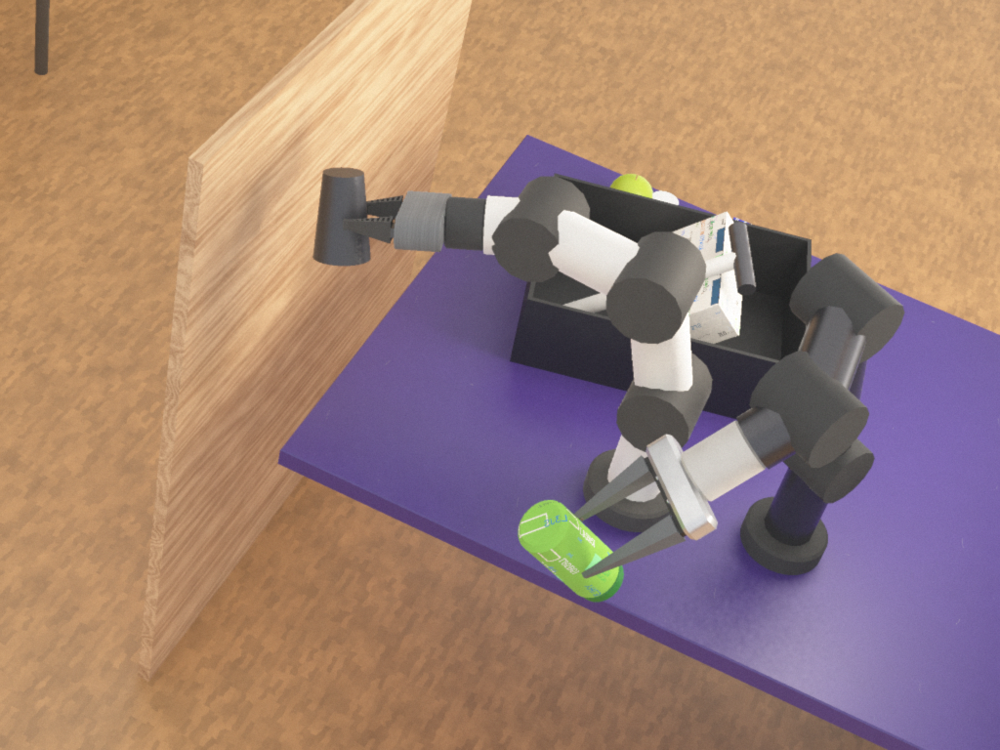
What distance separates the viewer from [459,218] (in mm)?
2142

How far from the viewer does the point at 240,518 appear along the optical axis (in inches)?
108.55

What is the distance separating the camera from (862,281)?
1891 millimetres

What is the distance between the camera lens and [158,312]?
324.9cm

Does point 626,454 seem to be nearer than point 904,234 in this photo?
Yes

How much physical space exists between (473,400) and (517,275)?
266 millimetres

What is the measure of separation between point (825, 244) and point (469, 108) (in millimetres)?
862

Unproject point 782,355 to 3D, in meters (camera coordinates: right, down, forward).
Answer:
(0.419, -0.028, 2.552)

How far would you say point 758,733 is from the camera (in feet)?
9.268

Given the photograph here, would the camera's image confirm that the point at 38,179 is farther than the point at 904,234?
No

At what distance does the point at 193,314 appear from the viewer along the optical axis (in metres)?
2.155

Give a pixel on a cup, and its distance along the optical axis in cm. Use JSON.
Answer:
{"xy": [332, 213], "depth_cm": 215.1}

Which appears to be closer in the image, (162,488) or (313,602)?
(162,488)

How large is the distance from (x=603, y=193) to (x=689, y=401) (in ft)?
1.832

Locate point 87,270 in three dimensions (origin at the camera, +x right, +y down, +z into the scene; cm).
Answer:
(-78.8, -19.9, 329.0)

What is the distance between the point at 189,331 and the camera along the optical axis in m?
2.167

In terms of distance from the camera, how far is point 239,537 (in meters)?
2.801

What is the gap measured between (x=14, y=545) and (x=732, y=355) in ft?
4.016
